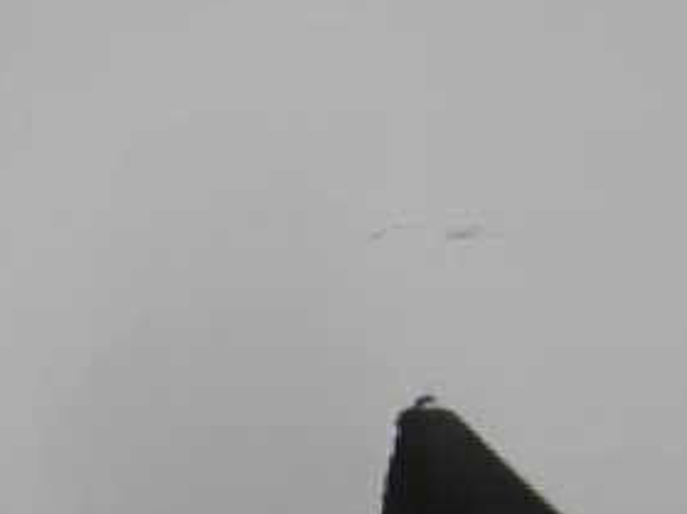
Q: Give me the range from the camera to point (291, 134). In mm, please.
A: 412mm.
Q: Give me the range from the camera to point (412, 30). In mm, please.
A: 450mm.
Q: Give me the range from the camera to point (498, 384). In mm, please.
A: 376mm.
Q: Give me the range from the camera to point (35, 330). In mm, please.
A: 350mm.
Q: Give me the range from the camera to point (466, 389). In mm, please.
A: 372mm.
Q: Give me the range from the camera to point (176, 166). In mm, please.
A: 394mm.
